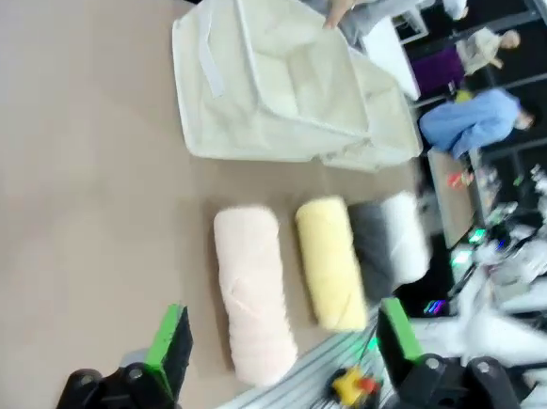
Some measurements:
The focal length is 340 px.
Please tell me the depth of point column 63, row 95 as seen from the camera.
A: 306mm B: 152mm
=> A
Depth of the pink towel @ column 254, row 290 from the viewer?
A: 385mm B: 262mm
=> A
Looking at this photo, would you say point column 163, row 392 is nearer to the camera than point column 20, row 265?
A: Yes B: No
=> A
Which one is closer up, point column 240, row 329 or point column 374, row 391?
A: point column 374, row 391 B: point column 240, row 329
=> B
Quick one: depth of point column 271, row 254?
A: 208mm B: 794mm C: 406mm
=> C
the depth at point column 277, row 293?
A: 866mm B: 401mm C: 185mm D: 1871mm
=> B
